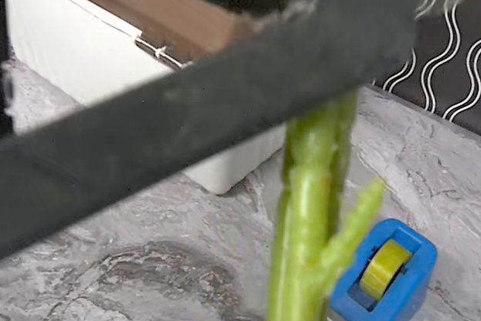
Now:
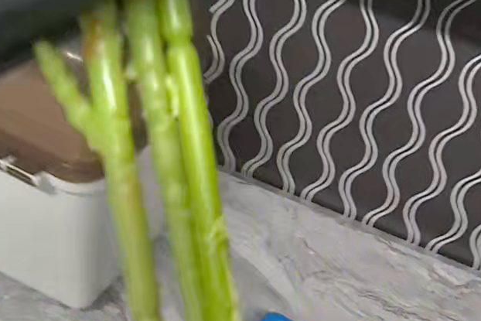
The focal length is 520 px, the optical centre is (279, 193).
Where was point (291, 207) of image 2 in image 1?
[430, 125]
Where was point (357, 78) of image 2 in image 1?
out of view
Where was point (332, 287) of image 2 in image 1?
[463, 207]
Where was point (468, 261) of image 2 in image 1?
out of view
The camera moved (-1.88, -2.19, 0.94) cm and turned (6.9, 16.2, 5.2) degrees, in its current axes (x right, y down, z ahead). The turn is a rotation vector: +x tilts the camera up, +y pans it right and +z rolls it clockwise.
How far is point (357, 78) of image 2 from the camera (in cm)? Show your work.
Match in image 1: out of view, so can't triangulate
Depth ≈ 57.6 cm
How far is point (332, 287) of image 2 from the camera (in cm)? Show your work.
Match in image 1: (463, 207)
Lens distortion: small, but non-square pixels can throw off triangulation
Depth ≈ 52.6 cm
